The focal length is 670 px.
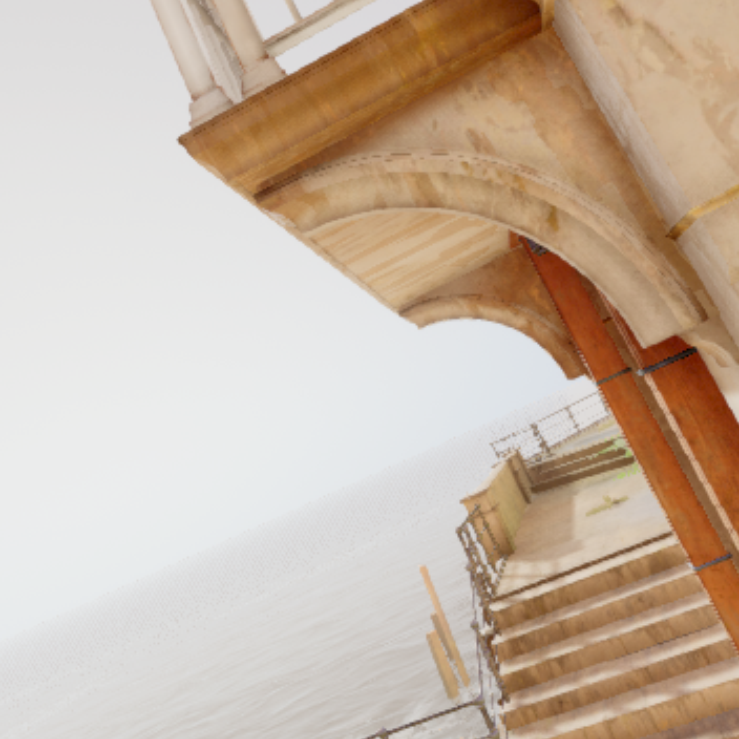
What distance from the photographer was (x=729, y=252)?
5.27 feet

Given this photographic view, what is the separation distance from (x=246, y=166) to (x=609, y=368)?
2611 mm

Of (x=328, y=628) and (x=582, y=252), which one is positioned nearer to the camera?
(x=582, y=252)

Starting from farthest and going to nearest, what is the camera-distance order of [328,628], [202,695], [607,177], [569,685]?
[328,628] > [202,695] > [569,685] > [607,177]

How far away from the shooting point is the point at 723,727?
6.84 meters

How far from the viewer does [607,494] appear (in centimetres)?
1395

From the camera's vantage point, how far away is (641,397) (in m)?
3.82

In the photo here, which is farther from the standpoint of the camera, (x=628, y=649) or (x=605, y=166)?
(x=628, y=649)

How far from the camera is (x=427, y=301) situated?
476cm

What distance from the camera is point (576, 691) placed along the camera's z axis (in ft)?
26.0

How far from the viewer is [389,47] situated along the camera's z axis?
187 centimetres

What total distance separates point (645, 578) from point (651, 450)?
600 centimetres

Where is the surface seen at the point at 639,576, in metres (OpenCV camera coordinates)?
(3.48, 2.61, 9.06)

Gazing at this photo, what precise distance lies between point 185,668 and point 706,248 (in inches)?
3139

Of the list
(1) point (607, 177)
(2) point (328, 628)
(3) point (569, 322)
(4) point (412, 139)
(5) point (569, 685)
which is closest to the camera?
(1) point (607, 177)

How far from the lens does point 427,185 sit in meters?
2.04

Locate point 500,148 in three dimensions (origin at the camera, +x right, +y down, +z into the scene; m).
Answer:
(0.39, -0.67, 1.96)

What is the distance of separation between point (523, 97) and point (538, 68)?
0.33 feet

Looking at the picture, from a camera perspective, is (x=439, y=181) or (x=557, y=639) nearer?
(x=439, y=181)

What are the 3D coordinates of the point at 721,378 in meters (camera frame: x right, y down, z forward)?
(1.08, 0.02, 2.10)

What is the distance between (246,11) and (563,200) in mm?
1171

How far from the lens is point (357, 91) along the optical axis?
1.93m

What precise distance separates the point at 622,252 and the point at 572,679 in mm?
7606
